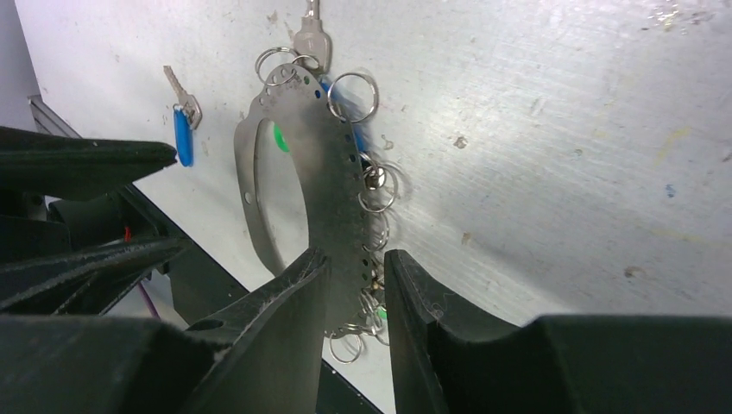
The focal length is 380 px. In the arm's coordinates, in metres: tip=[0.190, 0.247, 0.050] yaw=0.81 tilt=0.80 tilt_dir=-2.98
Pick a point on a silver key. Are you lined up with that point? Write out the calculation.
Silver key: at (311, 40)
Spot straight below the gripper: (416, 214)
Gap right in the image ≈ -0.066 m
Gap up in the image ≈ 0.077 m
Image right, in the arm's axes = (cos(yaw), sin(yaw)) = (cos(0.81), sin(0.81)) = (0.689, 0.724)
Image up, in the arm's axes = (-sin(yaw), cos(yaw)) = (-0.724, 0.689)
Move = gap right × image right + gap up × image up = -0.066 × (0.689, 0.724) + 0.077 × (-0.724, 0.689) = (-0.101, 0.005) m
Target = tip + move = (0.190, 0.247) + (-0.101, 0.005) = (0.089, 0.252) m
Distance to move = √((-0.101)² + 0.005²) = 0.101 m
Lined up (within 0.02 m)? 0.101 ≥ 0.02, so no
